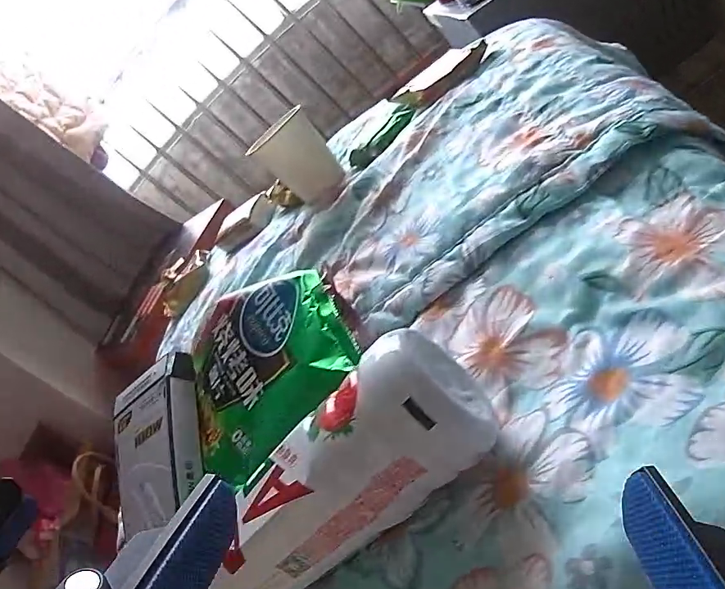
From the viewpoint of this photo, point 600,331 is 20.5 cm away.
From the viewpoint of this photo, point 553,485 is 17.7 cm away.
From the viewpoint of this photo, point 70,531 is 112.3 cm away.
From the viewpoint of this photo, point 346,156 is 54.8 cm away.
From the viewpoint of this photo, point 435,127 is 40.5 cm away.
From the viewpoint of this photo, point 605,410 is 18.0 cm away.
